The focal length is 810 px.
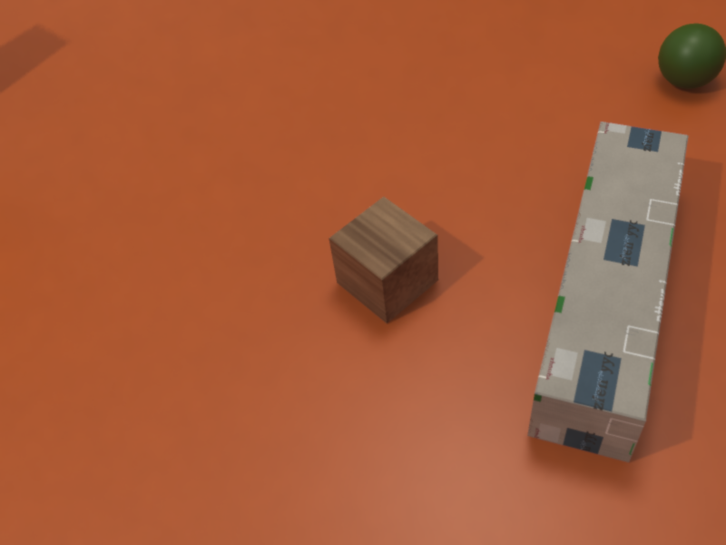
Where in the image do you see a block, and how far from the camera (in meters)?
(385,258), 0.416 meters

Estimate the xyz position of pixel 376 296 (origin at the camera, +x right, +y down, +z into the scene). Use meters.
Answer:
(0.007, 0.013, 0.428)

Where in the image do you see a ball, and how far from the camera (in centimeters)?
[691,55], 50.4 centimeters

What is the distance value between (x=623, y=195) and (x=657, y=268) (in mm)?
49

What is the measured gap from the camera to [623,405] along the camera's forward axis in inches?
13.86

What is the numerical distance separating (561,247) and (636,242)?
0.062m

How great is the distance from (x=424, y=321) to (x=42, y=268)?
23.2cm

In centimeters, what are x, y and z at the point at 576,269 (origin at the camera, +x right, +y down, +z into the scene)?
(10.5, -0.2, 39.9)

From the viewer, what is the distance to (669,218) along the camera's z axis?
41.4 centimetres

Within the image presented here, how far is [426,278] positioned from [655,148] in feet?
0.473

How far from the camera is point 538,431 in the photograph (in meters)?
0.386

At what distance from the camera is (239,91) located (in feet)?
1.876

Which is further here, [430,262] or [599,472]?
[430,262]

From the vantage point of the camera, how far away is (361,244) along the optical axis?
16.66 inches

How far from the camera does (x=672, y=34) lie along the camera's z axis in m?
0.516

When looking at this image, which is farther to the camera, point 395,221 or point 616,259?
point 395,221

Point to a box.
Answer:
(612, 295)

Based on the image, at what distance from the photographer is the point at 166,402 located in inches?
16.62

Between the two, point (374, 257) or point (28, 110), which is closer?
point (374, 257)

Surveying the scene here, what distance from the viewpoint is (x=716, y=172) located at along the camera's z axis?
19.20 inches
